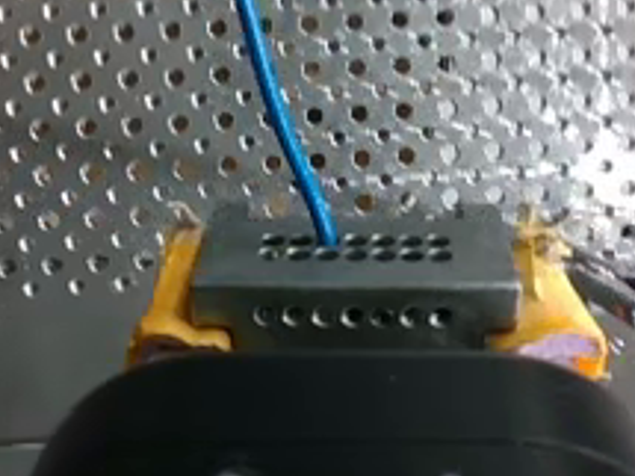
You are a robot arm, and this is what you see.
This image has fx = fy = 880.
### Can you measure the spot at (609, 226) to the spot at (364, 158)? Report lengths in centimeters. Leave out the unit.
11.6

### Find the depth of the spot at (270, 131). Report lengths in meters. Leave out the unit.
0.393

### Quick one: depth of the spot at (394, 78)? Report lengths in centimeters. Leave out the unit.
39.0

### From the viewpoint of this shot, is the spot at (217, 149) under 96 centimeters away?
yes

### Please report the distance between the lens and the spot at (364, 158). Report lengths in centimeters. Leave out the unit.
39.7

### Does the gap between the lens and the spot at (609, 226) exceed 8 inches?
yes

